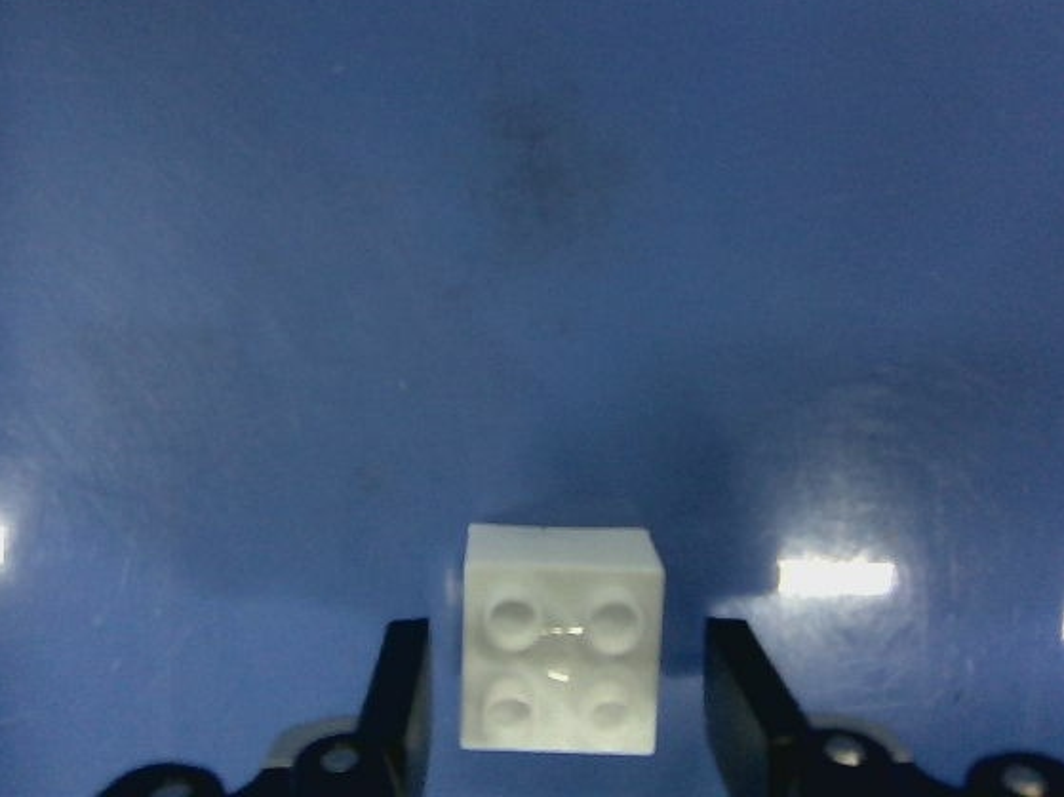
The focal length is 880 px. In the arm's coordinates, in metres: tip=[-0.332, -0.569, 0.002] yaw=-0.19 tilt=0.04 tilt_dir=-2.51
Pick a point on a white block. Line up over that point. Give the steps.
White block: at (564, 602)
Spot straight below the gripper: (575, 659)
Gap right in the image: about -0.002 m
Gap up in the image: about 0.018 m
Image right, in the arm's axes = (cos(yaw), sin(yaw)) = (cos(-0.19), sin(-0.19)) = (0.982, -0.189)
Image up, in the arm's axes = (-sin(yaw), cos(yaw)) = (0.189, 0.982)
Move = gap right * image right + gap up * image up = -0.002 * (0.982, -0.189) + 0.018 * (0.189, 0.982) = (0.001, 0.018) m
Goal = tip + move = (-0.332, -0.569) + (0.001, 0.018) = (-0.331, -0.551) m
Length of the move = sqrt(0.001^2 + 0.018^2) = 0.018 m
Lined up before the move (within 0.02 m)? 0.018 < 0.02, so yes
